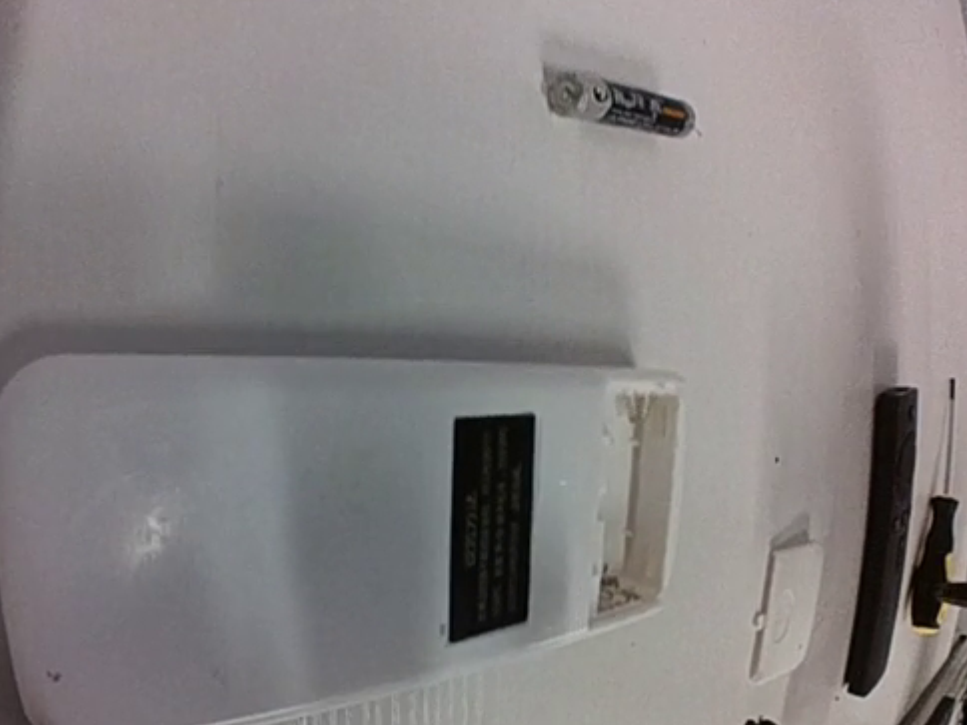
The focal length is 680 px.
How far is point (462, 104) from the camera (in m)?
0.120
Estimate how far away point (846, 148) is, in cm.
22.6
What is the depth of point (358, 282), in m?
0.112
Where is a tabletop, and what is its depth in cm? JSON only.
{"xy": [316, 198], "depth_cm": 10.6}
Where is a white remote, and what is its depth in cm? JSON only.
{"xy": [316, 538], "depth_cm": 9.2}
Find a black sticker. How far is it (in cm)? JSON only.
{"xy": [492, 526], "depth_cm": 11.0}
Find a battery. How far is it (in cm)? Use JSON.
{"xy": [620, 102], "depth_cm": 13.1}
